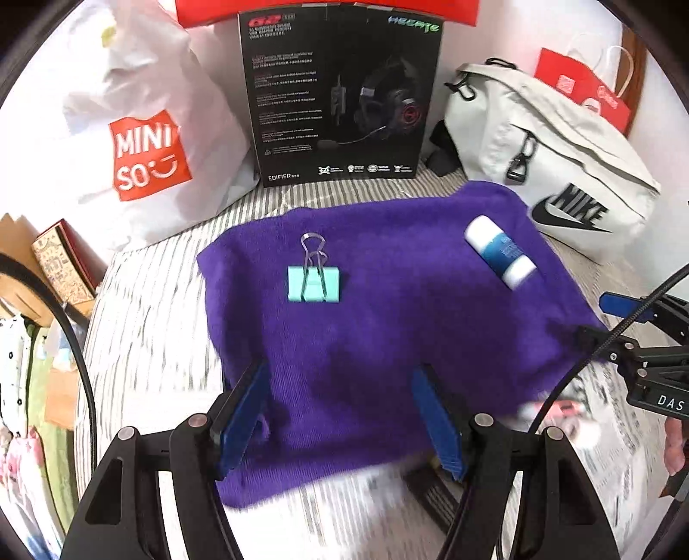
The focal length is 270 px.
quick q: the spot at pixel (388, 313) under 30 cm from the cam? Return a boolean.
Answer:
true
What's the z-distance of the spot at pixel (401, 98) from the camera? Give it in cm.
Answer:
I'd say 23 cm.
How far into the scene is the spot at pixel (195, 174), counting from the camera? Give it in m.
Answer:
0.21 m from the camera.
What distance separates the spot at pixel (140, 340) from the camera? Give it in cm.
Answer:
20 cm or so.
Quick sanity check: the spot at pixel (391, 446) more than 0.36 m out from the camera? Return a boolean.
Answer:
false
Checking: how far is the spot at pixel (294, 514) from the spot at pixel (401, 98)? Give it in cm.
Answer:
Roughly 40 cm.
